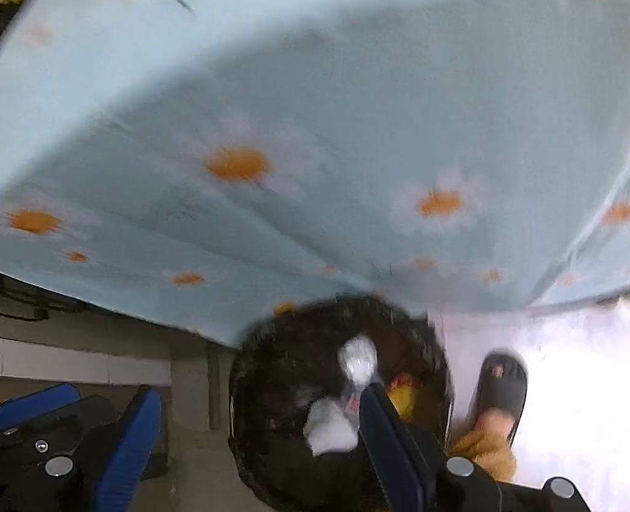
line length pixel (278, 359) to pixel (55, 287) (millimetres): 277
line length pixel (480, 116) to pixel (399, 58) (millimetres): 41
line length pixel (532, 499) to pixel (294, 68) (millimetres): 122
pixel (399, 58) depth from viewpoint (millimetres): 92
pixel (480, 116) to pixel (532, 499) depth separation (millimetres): 51
